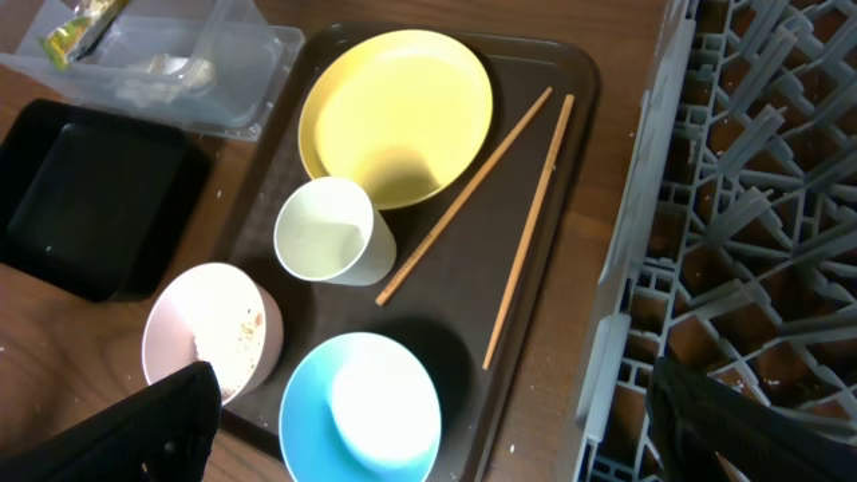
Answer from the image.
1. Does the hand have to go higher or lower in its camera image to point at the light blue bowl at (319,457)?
down
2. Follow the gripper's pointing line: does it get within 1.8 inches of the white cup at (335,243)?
nope
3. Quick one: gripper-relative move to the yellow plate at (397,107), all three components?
left: 1.1 inches, then up: 0.5 inches, then forward: 14.0 inches
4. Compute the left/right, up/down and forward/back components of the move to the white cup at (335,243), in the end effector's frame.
left: 2.8 inches, then down: 3.0 inches, then forward: 9.5 inches
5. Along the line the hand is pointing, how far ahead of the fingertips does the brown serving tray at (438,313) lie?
8.7 inches
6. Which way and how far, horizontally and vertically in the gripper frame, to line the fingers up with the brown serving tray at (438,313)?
right: 0.4 inches, then down: 5.1 inches
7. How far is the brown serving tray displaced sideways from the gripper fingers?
right: 0.4 inches
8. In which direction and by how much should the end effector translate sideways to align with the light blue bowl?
left: 3.1 inches
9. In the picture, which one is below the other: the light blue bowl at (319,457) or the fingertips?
the light blue bowl at (319,457)
